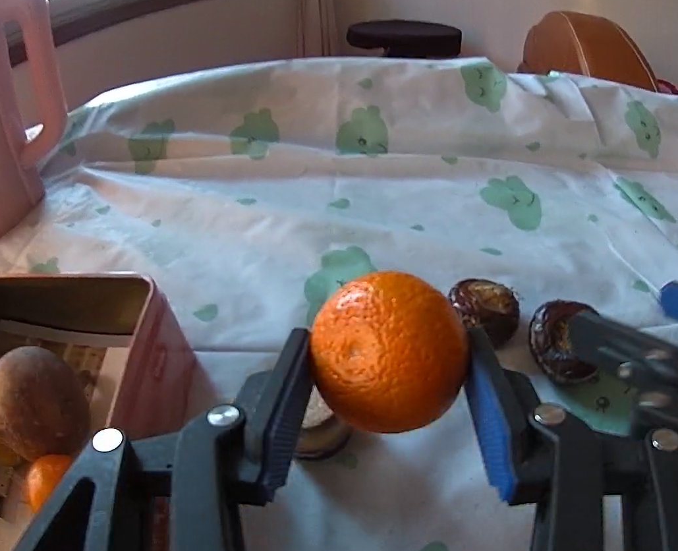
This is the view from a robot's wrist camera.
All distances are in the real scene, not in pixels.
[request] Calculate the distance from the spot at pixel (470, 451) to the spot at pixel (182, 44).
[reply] Around 63.5 inches
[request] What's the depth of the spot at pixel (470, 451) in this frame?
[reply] Around 5.6 inches
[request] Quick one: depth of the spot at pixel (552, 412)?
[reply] Around 2.9 inches
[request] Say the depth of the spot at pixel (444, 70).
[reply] Around 12.7 inches
